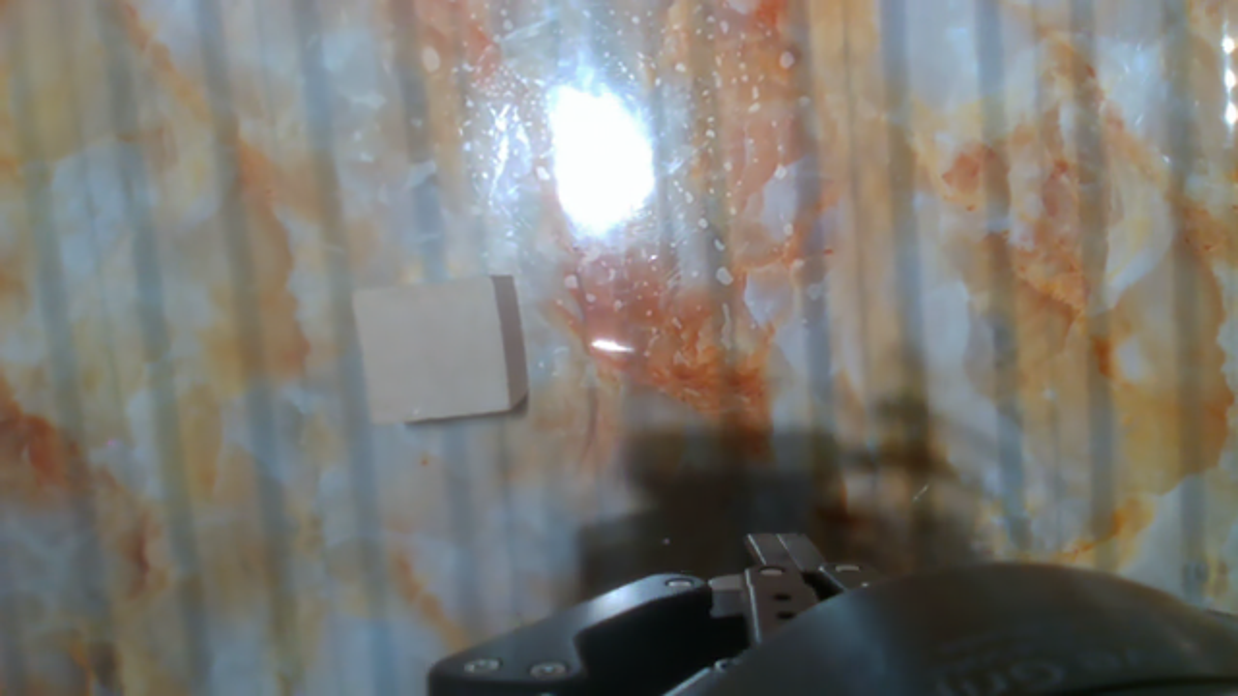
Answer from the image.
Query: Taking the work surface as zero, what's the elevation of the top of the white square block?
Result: It reaches 6.0 cm.
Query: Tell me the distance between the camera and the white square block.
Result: Its depth is about 36.2 cm.
